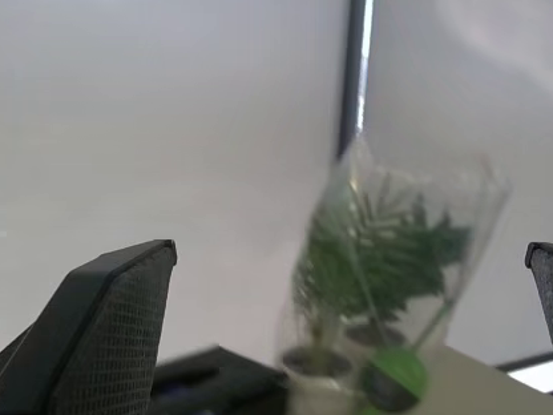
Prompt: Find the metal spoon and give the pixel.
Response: not visible

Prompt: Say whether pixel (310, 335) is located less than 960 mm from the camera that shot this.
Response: yes

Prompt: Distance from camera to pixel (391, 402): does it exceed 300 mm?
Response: yes

